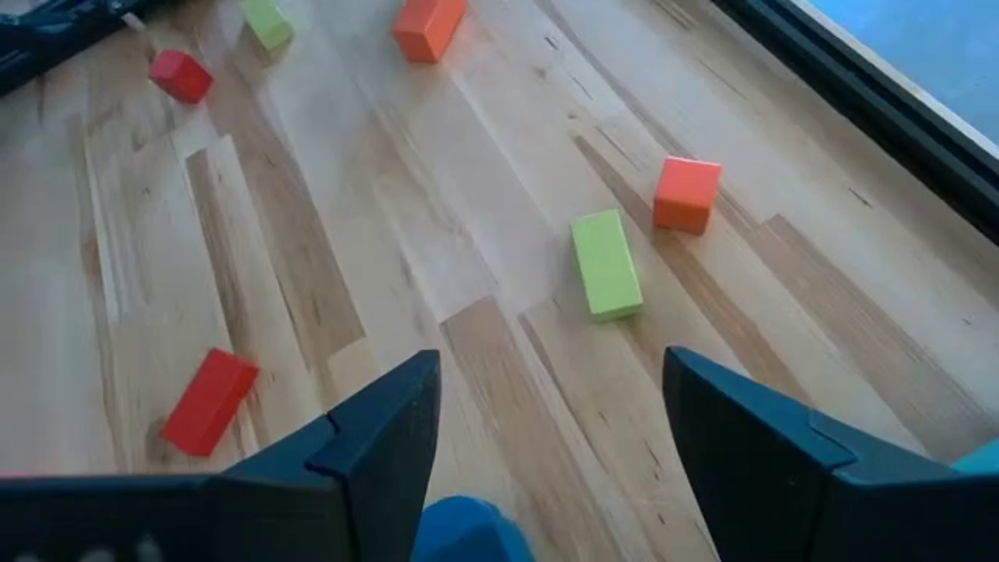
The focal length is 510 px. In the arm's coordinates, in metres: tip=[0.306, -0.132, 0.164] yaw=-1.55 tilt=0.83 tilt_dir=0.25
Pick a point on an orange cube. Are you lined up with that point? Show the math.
Orange cube: at (686, 192)
Spot straight below the gripper: (610, 459)
Error right in the image ≈ 0.053 m
Error up in the image ≈ 0.133 m
Image right, in the arm's axes = (cos(yaw), sin(yaw)) = (cos(-1.55), sin(-1.55)) = (0.021, -1.000)
Image up, in the arm's axes = (-sin(yaw), cos(yaw)) = (1.000, 0.021)
Move = error right · image right + error up · image up = 0.053 · (0.021, -1.000) + 0.133 · (1.000, 0.021) = (0.134, -0.050) m
Target = tip + move = (0.306, -0.132) + (0.134, -0.050) = (0.440, -0.182) m
Distance to move = √(0.134² + (-0.050)²) = 0.143 m
Lined up (within 0.02 m)? 0.143 ≥ 0.02, so no
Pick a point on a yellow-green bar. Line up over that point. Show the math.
Yellow-green bar: at (604, 266)
Spot straight below the gripper: (610, 459)
Error right in the image ≈ 0.005 m
Error up in the image ≈ 0.102 m
Image right, in the arm's axes = (cos(yaw), sin(yaw)) = (cos(-1.55), sin(-1.55)) = (0.021, -1.000)
Image up, in the arm's axes = (-sin(yaw), cos(yaw)) = (1.000, 0.021)
Move = error right · image right + error up · image up = 0.005 · (0.021, -1.000) + 0.102 · (1.000, 0.021) = (0.102, -0.003) m
Target = tip + move = (0.306, -0.132) + (0.102, -0.003) = (0.408, -0.135) m
Distance to move = √(0.102² + (-0.003)²) = 0.102 m
Lined up before moving (within 0.02 m)? 0.102 ≥ 0.02, so no
